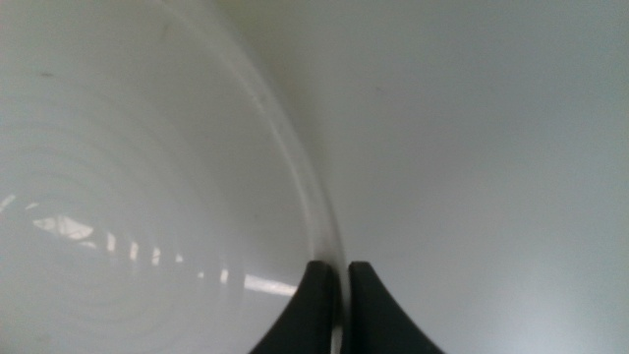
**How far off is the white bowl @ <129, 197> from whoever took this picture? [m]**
0.138 metres

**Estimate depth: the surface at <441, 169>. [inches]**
5.5 inches

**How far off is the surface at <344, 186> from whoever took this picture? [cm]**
14.5 centimetres

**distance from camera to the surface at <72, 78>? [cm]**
12.9 centimetres

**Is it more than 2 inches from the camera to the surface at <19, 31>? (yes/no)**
yes

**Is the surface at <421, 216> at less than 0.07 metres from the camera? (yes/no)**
no

